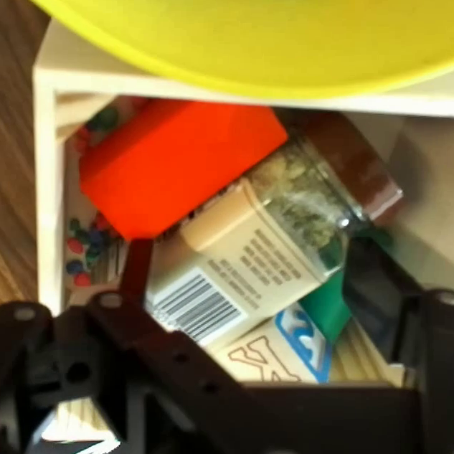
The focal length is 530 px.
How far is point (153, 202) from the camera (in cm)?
16.6
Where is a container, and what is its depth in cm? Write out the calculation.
Pixel: (254, 252)
Edges: (225, 190), (315, 287)
Apparent size = sqrt((315 - 225)^2 + (287 - 190)^2) = 132 px
Real size: about 4.4 cm
Distance from the camera = focal length * real size / apparent size = 530 * 4.4 / 132 = 17.7 cm
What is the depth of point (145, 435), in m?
0.104
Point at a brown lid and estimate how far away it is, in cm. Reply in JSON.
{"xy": [331, 133], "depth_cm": 16.1}
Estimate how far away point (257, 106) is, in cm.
15.3
